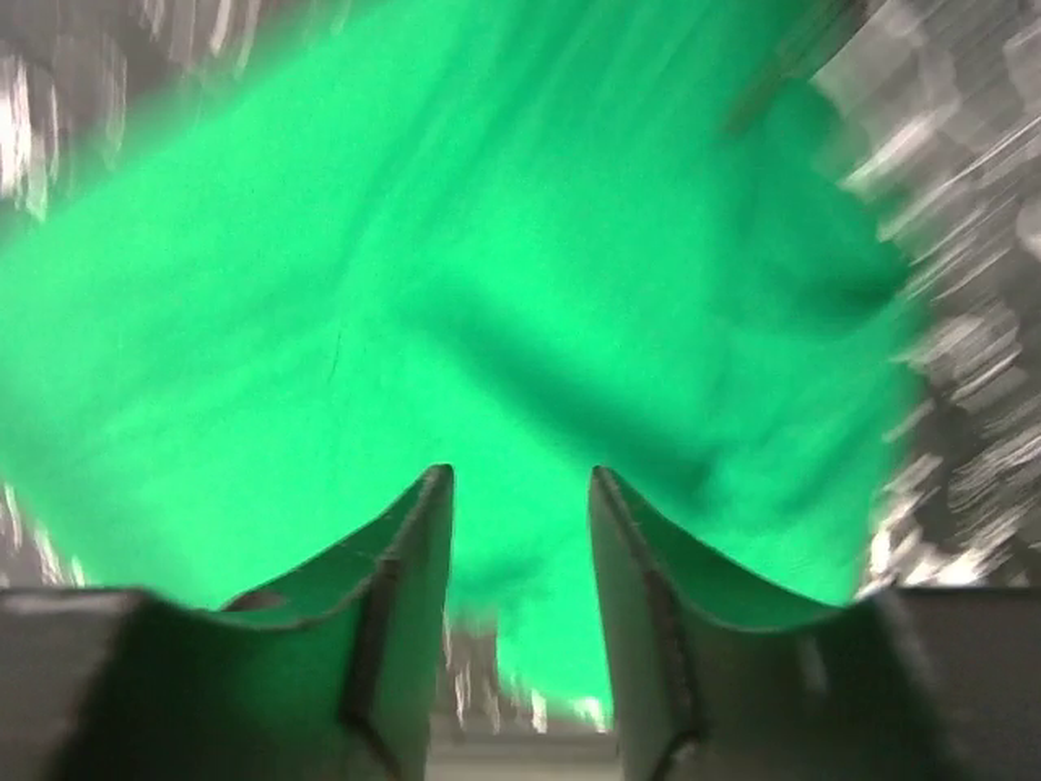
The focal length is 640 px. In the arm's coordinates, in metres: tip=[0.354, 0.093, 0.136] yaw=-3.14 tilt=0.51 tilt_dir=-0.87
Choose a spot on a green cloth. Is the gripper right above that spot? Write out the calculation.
Green cloth: pixel (472, 236)
Spot straight below the gripper: (625, 309)
Gap right in the picture ≈ -0.063 m
Gap up in the picture ≈ 0.024 m
Picture right, in the arm's axes = (cos(yaw), sin(yaw)) = (cos(-3.14), sin(-3.14)) = (-1.000, -0.002)
Picture up, in the arm's axes = (-sin(yaw), cos(yaw)) = (0.002, -1.000)
Move = gap right · picture right + gap up · picture up = -0.063 · (-1.000, -0.002) + 0.024 · (0.002, -1.000) = (0.063, -0.024) m
New position = tip + move = (0.354, 0.093) + (0.063, -0.024) = (0.417, 0.069) m
Length of the move = √(0.063² + (-0.024)²) = 0.067 m
Lined up (within 0.02 m)? 0.067 ≥ 0.02, so no
